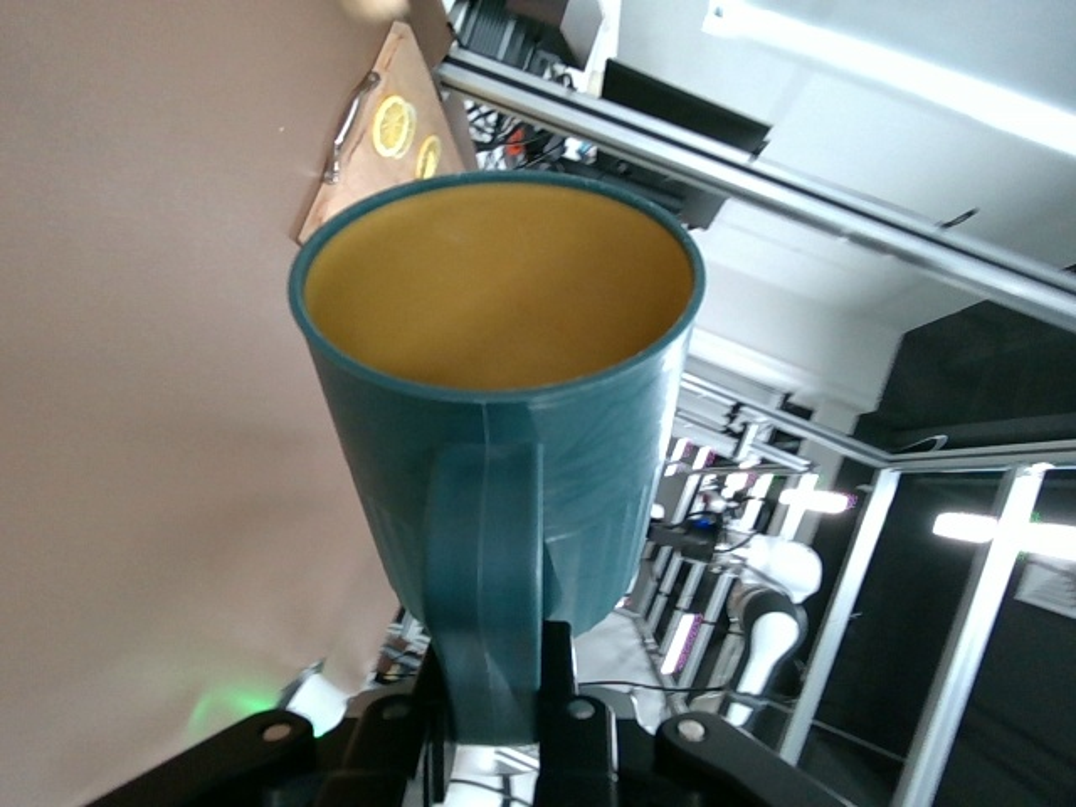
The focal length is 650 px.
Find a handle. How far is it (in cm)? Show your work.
Pixel: (483, 508)
Endpoints: (424, 594), (540, 594)
Apparent span = 540 − 424 = 116 px
Actual span ≈ 1.7 cm
Depth = focal length × actual span ÷ apparent span = 650 × 1.7 ÷ 116 = 9.5 cm
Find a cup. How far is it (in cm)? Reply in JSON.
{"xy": [495, 320], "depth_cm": 17.1}
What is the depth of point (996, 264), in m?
0.70
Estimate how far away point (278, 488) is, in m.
0.78
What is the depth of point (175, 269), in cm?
47.3
